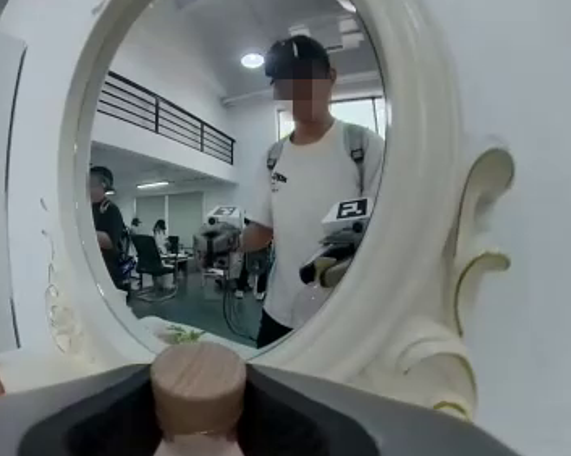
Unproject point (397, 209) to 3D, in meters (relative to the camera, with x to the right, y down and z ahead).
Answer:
(0.075, -0.013, 0.169)

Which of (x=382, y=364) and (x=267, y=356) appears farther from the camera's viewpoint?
(x=267, y=356)

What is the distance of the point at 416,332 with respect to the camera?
0.540 feet

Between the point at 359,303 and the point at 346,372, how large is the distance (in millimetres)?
56

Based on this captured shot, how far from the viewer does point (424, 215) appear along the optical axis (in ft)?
0.537

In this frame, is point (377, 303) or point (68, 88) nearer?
point (377, 303)

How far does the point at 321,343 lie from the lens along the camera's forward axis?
0.184 m

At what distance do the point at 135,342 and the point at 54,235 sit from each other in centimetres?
24.2

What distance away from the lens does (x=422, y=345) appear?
6.43 inches

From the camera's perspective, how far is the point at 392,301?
0.554 ft

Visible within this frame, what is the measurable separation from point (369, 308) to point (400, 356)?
0.143 ft

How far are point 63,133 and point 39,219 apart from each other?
181mm

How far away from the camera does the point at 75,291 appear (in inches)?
10.30

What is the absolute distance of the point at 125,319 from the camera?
0.917ft

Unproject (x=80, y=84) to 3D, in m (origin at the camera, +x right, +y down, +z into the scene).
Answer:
(-0.322, -0.261, 0.289)

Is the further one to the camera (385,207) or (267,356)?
(267,356)

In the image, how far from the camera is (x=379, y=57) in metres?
0.180
